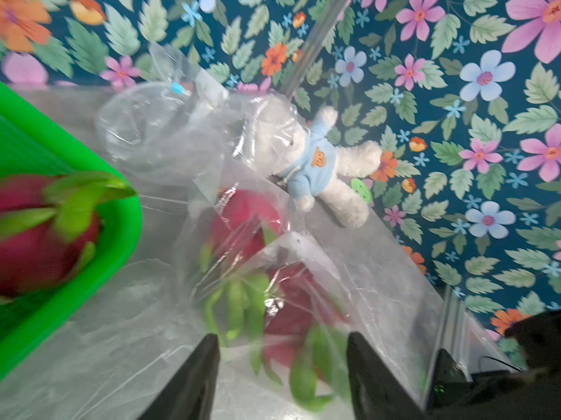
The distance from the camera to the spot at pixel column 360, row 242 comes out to 548 millimetres.
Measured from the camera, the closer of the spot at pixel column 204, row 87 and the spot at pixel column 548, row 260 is the spot at pixel column 204, row 87.
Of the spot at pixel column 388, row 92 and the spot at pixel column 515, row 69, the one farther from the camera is the spot at pixel column 388, row 92.
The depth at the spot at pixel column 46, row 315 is 160 millimetres.
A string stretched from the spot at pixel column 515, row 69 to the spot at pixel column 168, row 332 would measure 733 millimetres.
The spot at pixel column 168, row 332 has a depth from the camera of 274 millimetres.
